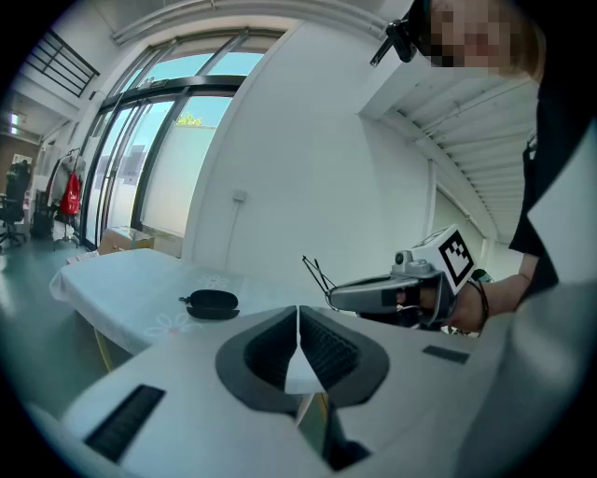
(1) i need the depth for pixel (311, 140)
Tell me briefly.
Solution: Maybe 41.0 inches.
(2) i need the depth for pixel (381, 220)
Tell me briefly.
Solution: Maybe 46.9 inches.
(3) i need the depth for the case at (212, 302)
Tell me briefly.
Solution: Maybe 17.0 inches.
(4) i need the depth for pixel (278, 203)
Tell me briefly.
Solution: Maybe 41.1 inches.
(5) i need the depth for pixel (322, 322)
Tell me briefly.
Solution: Maybe 3.0 inches.
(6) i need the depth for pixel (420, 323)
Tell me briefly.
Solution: Maybe 5.0 inches.
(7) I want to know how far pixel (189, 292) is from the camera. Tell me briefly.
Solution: Its depth is about 18.0 inches.
